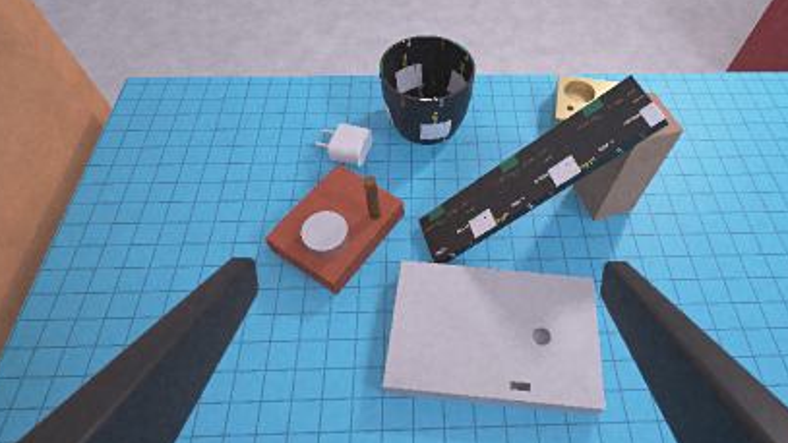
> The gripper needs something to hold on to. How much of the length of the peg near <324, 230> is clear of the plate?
1.5 centimeters.
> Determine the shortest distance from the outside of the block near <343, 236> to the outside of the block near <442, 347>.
3.4 centimeters.
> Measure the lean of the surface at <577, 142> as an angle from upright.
53 deg.
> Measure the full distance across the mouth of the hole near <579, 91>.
3.5 centimeters.
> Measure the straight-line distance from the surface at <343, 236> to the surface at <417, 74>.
22.6 centimeters.
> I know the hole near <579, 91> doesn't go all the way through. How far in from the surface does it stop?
1.2 centimeters.
